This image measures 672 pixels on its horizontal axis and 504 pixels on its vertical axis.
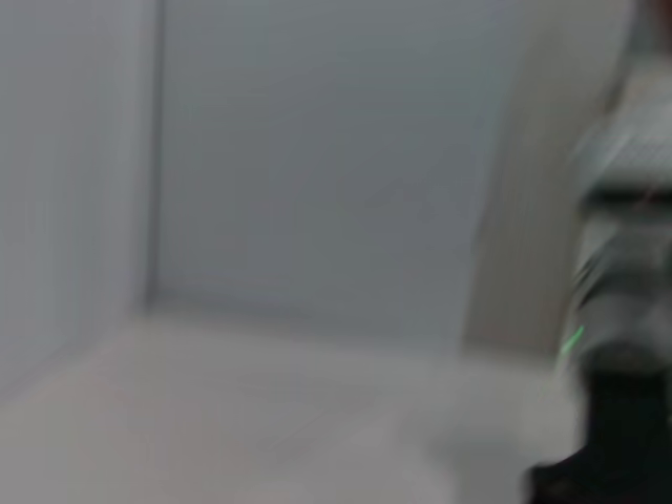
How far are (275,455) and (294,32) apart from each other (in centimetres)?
45.5

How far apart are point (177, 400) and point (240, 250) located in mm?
231

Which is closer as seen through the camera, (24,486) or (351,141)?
(24,486)

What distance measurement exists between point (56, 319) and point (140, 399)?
0.124m

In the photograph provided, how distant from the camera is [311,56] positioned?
72.7cm

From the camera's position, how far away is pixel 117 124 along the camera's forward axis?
68.5cm

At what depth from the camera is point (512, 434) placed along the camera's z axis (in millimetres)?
622

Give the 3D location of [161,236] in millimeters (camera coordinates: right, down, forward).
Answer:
(-210, -23, 804)

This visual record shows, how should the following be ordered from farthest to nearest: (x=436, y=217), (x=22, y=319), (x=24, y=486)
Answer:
(x=436, y=217) > (x=22, y=319) > (x=24, y=486)

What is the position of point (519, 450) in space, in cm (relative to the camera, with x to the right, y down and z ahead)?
(17.5, 18.0, 59.3)

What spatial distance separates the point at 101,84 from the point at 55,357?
28.7cm

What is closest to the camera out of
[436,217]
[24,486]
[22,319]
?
[24,486]

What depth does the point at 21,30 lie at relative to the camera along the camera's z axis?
1.727ft

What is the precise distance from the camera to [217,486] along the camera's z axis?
0.496 metres

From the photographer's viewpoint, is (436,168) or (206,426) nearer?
(206,426)

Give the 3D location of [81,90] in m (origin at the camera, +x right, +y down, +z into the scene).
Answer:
(-0.236, -0.157, 0.615)

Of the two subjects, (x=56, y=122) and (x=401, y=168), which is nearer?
(x=56, y=122)

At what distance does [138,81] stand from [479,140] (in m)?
0.393

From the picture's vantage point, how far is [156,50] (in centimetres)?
72.1

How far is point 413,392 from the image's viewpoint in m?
0.696

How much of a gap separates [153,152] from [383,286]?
32.3 centimetres

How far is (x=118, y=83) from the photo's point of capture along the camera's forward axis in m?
0.674

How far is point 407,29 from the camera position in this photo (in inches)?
28.21
